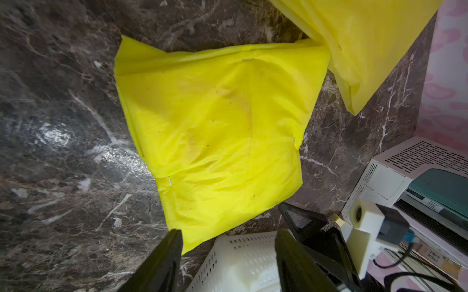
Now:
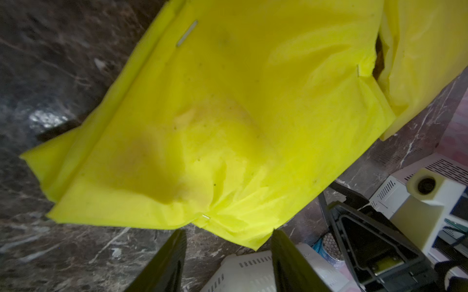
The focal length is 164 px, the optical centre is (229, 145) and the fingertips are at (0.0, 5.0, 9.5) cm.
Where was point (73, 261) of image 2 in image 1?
[82, 228]
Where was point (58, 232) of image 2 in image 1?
[70, 199]
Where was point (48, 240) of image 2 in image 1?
[63, 205]
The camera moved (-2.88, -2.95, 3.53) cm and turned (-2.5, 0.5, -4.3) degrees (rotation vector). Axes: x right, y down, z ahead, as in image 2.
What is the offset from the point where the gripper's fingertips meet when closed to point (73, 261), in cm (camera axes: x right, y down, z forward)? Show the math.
Match in image 1: (82, 228)
Lens distortion: small
Corrected for the turn = (82, 228) rotated by (2.5, -0.5, 4.3) degrees = (77, 209)
Shift in y = 209 − 261 = -52 px
Pixels from centre = 209 − 145 = 64 px
Depth = (focal length × move down − pixels from centre × move ahead) / shift = (164 × (-2.95) − 64 × 3.53) / (-52) = (-483.8 − 225.92) / (-52) = -709.72 / (-52) = 13.6 cm
Right of the camera ≈ -13.0 cm
Down from the camera ≈ 9.1 cm
From the fingertips = (right, down, depth) − fingertips = (-13.0, 9.1, 13.6) − (0.0, 5.0, 9.5) = (-13.0, 4.1, 4.1) cm
Between the fingers? no
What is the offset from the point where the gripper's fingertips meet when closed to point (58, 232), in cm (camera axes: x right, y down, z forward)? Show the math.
Match in image 1: (70, 199)
Lens distortion: small
Corrected for the turn = (70, 199) rotated by (2.5, -0.5, 4.3) degrees = (66, 180)
Shift in y = 180 − 232 = -52 px
Pixels from centre = 180 − 145 = 35 px
Depth = (focal length × move down − pixels from centre × move ahead) / shift = (164 × (-2.95) − 35 × 3.53) / (-52) = (-483.8 − 123.55) / (-52) = -607.35 / (-52) = 11.7 cm
Right of the camera ≈ -12.3 cm
Down from the camera ≈ 5.9 cm
From the fingertips = (right, down, depth) − fingertips = (-12.3, 5.9, 11.7) − (0.0, 5.0, 9.5) = (-12.3, 0.9, 2.2) cm
Between the fingers? no
